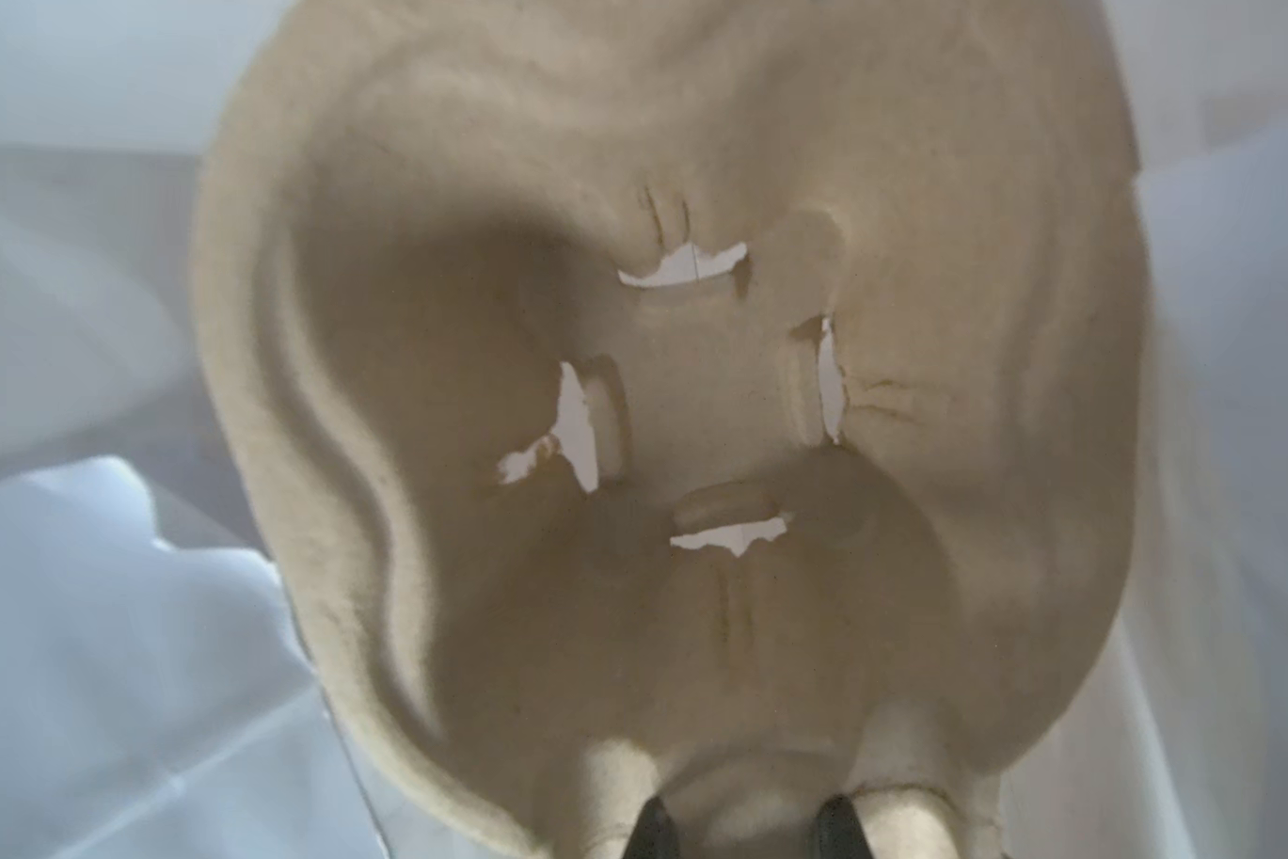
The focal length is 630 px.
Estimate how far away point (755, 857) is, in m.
0.09
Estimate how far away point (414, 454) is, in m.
0.09
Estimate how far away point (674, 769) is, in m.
0.09
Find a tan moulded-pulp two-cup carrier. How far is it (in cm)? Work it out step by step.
Pixel: (665, 239)
Edges: (235, 452), (1134, 448)
Size in pixels = √((1134 - 235)² + (452 - 448)²) = 899 px
Real size ≈ 11.8 cm
Depth = focal length · real size / size in pixels = 630 · 11.8 / 899 = 8.3 cm
